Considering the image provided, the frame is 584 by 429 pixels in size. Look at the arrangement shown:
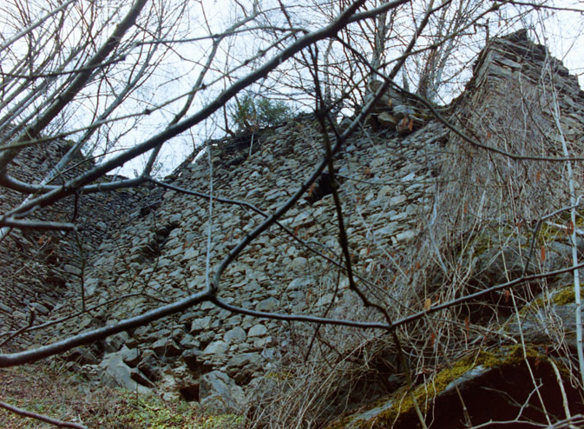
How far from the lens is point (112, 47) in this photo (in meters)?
1.99

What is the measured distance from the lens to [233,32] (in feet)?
5.70

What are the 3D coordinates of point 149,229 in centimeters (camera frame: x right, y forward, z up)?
(-211, 681, -23)

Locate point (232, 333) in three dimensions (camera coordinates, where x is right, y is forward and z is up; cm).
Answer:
(-53, 408, -106)

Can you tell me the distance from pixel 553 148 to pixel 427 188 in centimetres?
98

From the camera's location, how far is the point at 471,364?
6.72 ft

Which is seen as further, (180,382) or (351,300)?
(180,382)

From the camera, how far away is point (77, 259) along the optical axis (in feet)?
22.6

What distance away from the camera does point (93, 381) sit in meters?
4.12

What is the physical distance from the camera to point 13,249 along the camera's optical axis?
6.27 meters

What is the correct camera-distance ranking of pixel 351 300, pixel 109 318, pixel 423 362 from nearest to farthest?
1. pixel 423 362
2. pixel 351 300
3. pixel 109 318

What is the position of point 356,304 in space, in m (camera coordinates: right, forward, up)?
(0.40, 2.83, -0.56)

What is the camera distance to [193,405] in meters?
3.56

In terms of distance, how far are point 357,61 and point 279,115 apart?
553cm

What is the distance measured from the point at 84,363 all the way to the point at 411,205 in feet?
11.6

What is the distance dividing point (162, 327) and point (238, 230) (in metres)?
1.48

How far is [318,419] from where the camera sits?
2.44m

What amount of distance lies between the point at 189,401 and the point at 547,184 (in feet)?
10.2

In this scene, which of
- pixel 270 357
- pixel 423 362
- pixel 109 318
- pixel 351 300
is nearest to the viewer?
pixel 423 362

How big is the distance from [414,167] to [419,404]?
2.86 m

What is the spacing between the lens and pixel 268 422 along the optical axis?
8.59 feet

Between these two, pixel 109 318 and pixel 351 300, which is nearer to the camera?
pixel 351 300
